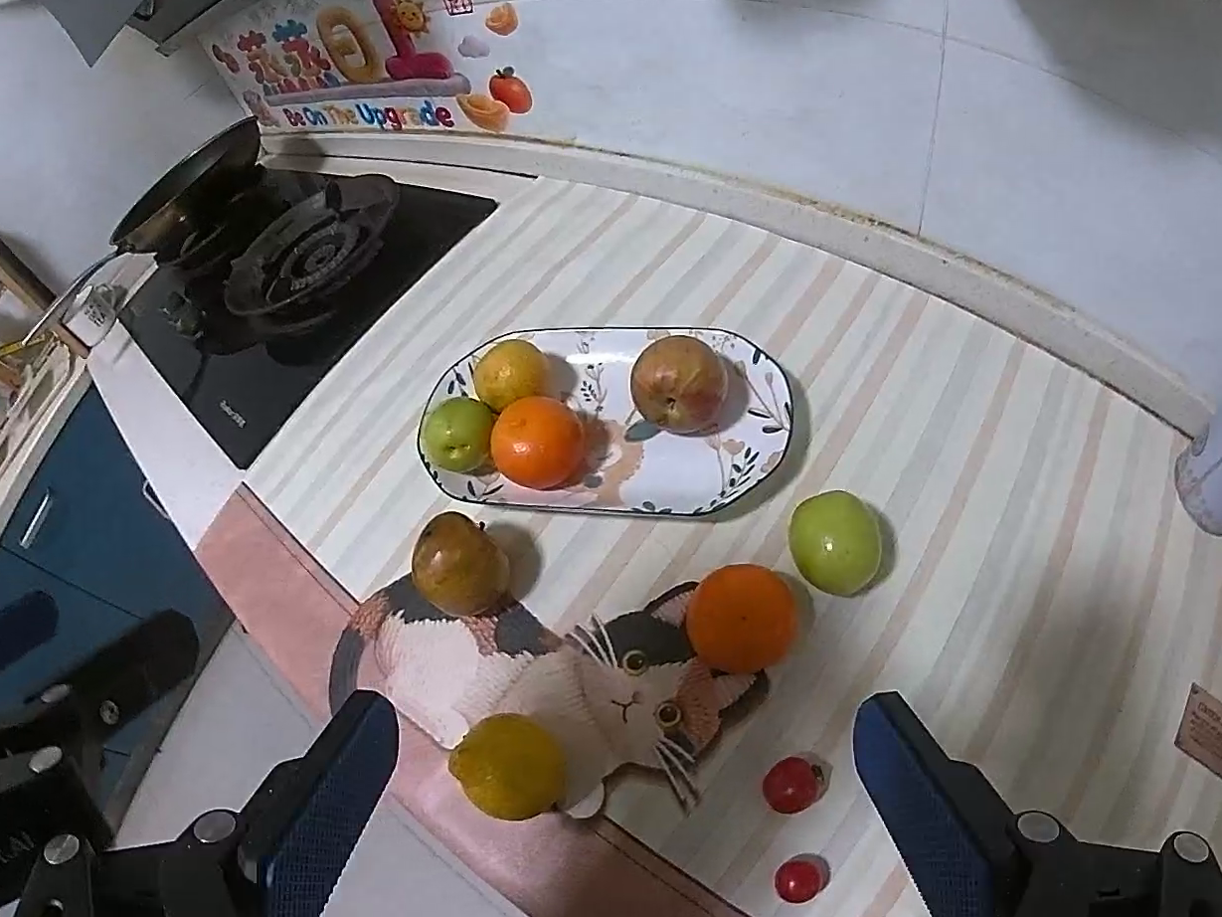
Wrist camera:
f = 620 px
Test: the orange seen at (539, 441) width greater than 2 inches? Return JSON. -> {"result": true}
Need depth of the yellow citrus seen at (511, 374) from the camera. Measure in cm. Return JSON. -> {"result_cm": 42.6}
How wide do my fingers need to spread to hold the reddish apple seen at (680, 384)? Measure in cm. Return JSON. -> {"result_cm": 6.4}
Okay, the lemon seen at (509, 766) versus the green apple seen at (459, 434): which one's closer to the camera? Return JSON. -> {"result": "lemon"}
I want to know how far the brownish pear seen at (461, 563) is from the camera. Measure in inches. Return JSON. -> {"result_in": 14.5}
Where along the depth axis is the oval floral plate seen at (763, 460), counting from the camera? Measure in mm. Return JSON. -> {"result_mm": 398}
